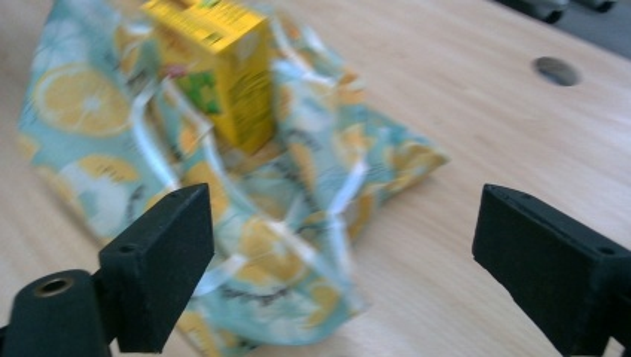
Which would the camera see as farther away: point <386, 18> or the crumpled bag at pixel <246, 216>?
Probably point <386, 18>.

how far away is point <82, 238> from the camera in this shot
I'd estimate 21.8 cm.

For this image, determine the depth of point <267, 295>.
18.0 cm or so.

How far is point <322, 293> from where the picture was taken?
That's 17.3 cm.

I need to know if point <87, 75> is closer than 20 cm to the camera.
No

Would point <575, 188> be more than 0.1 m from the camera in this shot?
Yes

